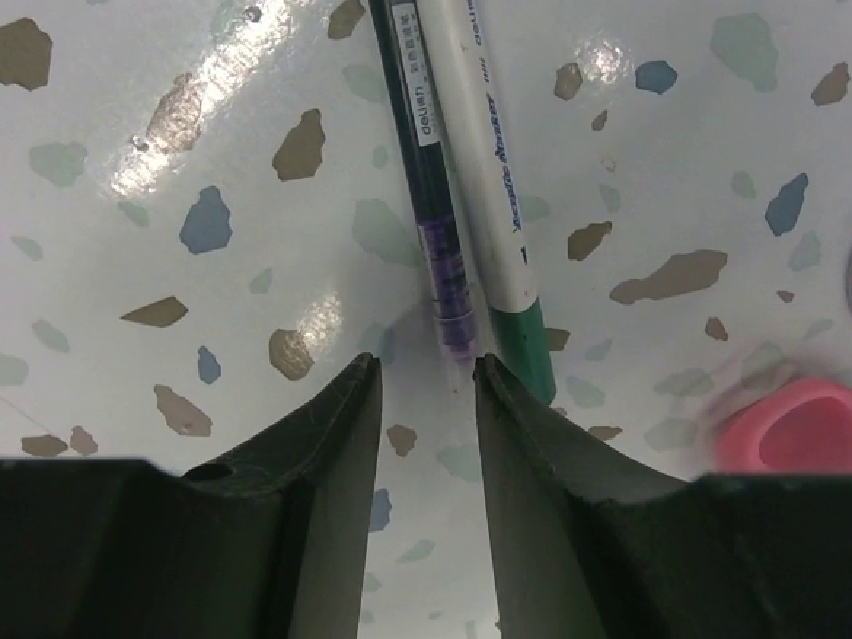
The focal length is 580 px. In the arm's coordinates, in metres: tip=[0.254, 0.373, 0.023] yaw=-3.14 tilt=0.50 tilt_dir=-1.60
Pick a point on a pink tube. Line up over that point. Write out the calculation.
Pink tube: pixel (806, 430)
Going straight down, the gripper lands at: (425, 346)
Offset right in the image ≈ 0.094 m
Offset up in the image ≈ -0.010 m
Image right, in the arm's axes = (cos(yaw), sin(yaw)) = (cos(-3.14), sin(-3.14)) = (-1.000, -0.002)
Image up, in the arm's axes = (-sin(yaw), cos(yaw)) = (0.002, -1.000)
Move = offset right · image right + offset up · image up = 0.094 · (-1.000, -0.002) + (-0.010) · (0.002, -1.000) = (-0.094, 0.010) m
Goal = tip + move = (0.254, 0.373) + (-0.094, 0.010) = (0.160, 0.383) m
Distance to move = √((-0.094)² + 0.010²) = 0.095 m
Already lined up (within 0.02 m)? 0.095 ≥ 0.02, so no
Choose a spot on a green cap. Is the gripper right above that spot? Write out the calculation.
Green cap: pixel (525, 351)
Going straight down, the gripper lands at: (425, 346)
Offset right in the image ≈ 0.026 m
Offset up in the image ≈ 0.004 m
Image right, in the arm's axes = (cos(yaw), sin(yaw)) = (cos(-3.14), sin(-3.14)) = (-1.000, -0.002)
Image up, in the arm's axes = (-sin(yaw), cos(yaw)) = (0.002, -1.000)
Move = offset right · image right + offset up · image up = 0.026 · (-1.000, -0.002) + 0.004 · (0.002, -1.000) = (-0.026, -0.004) m
Goal = tip + move = (0.254, 0.373) + (-0.026, -0.004) = (0.228, 0.369) m
Distance to move = √((-0.026)² + (-0.004)²) = 0.026 m
Lined up (within 0.02 m)? 0.026 ≥ 0.02, so no
